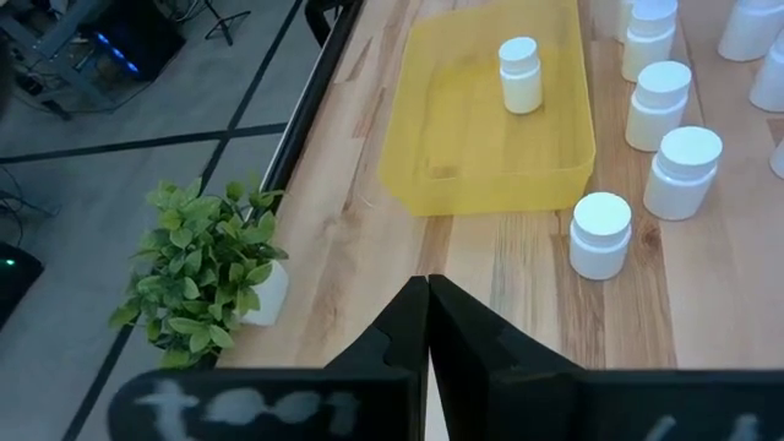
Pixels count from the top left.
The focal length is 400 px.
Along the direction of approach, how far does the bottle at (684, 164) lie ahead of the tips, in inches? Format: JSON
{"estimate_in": 6.8}

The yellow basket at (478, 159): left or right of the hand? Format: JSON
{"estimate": "right"}

